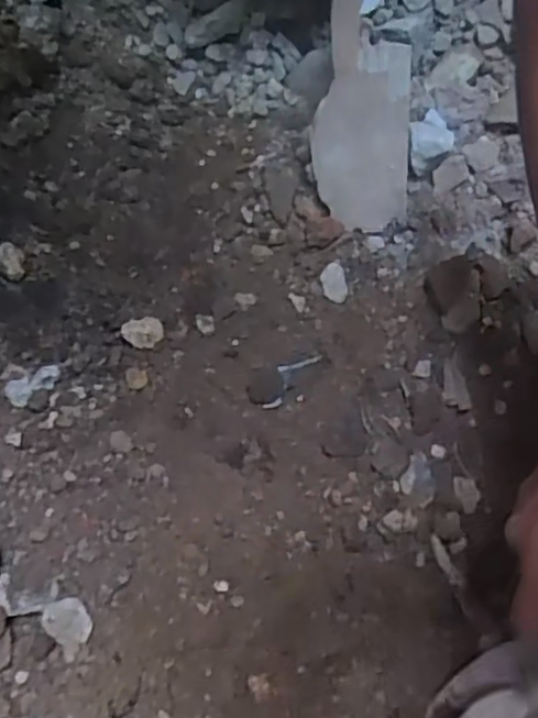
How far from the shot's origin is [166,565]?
58.9cm

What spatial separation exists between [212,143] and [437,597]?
0.447 meters

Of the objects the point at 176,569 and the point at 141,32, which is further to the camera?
the point at 141,32

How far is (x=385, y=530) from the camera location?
56.8cm

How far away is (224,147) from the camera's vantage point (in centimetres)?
69.1

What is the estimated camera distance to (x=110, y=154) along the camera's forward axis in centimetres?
72.2

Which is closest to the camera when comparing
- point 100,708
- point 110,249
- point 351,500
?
point 100,708

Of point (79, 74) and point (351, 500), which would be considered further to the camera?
point (79, 74)

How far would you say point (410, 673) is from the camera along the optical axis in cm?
52.4

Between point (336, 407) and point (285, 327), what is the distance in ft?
0.280

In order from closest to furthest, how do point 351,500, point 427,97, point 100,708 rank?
1. point 100,708
2. point 351,500
3. point 427,97

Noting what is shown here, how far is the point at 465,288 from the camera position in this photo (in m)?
0.620

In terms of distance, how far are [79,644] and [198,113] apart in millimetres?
463

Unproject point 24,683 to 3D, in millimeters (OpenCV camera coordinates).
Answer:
(-160, 213, 532)

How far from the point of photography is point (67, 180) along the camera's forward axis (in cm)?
72.8

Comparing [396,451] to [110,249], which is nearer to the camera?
[396,451]

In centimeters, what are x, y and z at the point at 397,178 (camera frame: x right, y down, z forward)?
(11.7, -16.5, 64.1)

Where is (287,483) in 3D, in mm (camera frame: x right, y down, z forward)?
(17, 98, 605)

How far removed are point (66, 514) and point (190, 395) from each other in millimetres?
134

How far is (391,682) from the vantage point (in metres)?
0.525

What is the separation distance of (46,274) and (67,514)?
0.790 ft

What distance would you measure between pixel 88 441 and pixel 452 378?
12.16 inches

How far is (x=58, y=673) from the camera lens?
1.740 feet
